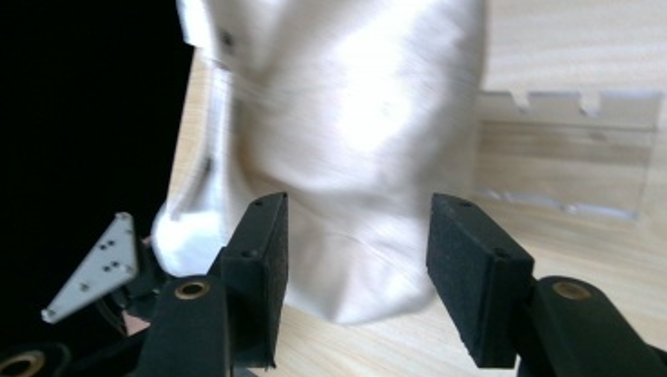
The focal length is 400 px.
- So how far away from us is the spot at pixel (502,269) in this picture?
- ~0.071m.
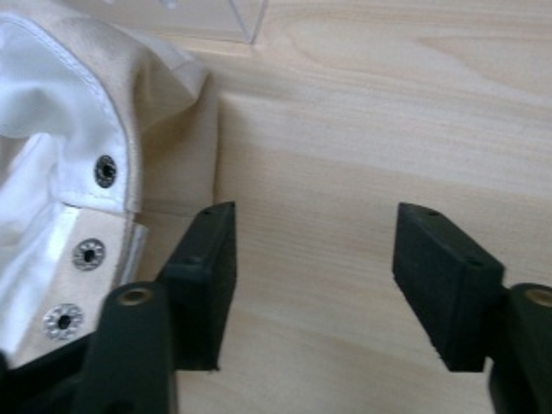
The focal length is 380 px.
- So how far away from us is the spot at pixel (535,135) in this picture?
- ~0.162m.
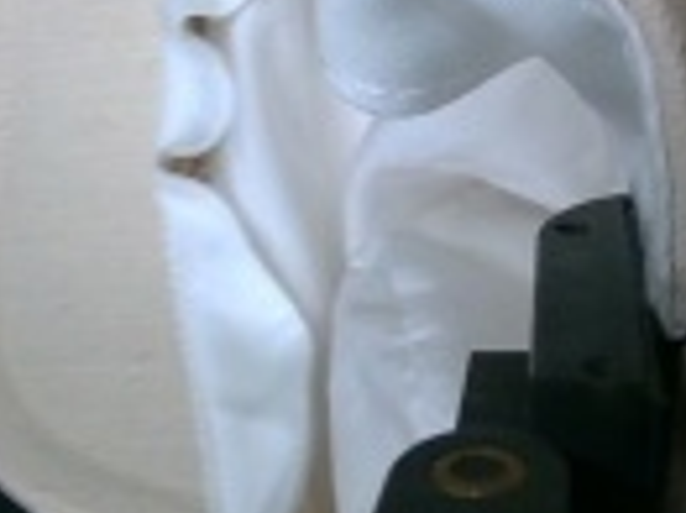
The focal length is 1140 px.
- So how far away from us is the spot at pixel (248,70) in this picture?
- ~0.240m.
